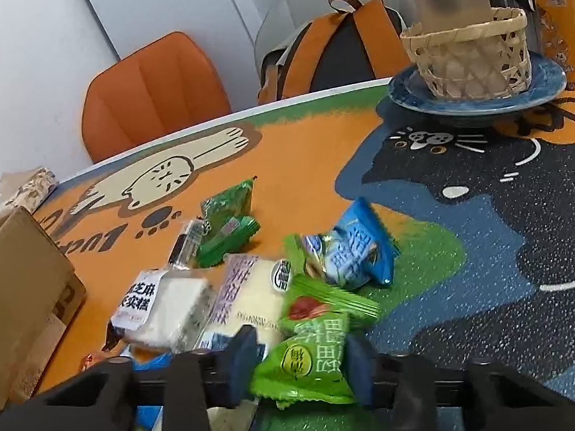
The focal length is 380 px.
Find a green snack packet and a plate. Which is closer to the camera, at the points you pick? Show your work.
Green snack packet: at (302, 369), depth ≈ 13.0 cm
Plate: at (410, 91), depth ≈ 30.3 cm
Compare the depths: 13.0 < 30.3
Closer: green snack packet
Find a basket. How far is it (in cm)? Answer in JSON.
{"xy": [478, 61], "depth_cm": 23.8}
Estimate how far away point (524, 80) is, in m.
0.249
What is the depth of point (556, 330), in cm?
13.9
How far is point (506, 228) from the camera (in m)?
0.194
